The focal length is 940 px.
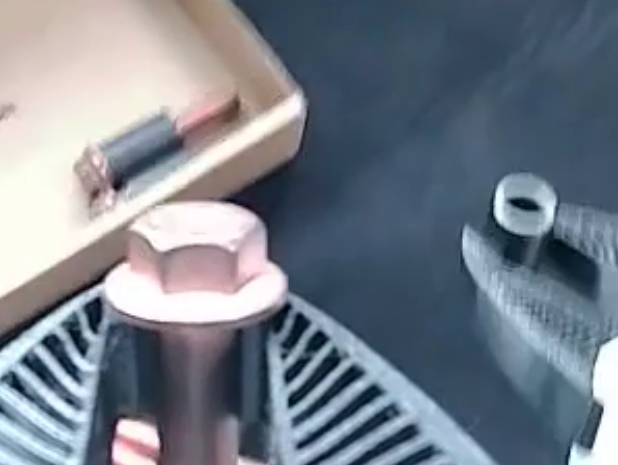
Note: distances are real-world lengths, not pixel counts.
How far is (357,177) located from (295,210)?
0.106 ft

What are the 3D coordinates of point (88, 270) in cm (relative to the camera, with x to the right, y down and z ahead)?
(-8.8, 1.5, 37.4)

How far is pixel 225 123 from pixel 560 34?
0.167 metres

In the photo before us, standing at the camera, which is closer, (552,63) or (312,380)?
(312,380)

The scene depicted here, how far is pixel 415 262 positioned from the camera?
1.318 ft

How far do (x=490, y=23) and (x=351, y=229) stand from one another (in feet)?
0.421

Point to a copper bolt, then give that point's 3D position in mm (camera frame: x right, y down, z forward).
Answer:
(193,266), at (-14, 4, 117)

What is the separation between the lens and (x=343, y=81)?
431 millimetres

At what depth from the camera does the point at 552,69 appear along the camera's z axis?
1.449 ft

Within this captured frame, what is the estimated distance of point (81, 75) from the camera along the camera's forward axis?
0.423 m

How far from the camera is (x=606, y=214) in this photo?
41.4 centimetres

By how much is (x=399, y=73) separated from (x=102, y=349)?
34.1 centimetres

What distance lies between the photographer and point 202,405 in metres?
0.119

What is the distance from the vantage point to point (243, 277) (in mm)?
118

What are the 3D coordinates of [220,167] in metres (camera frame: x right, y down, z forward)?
(-0.035, -0.026, 0.377)

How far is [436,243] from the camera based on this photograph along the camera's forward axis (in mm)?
406

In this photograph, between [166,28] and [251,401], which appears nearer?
[251,401]
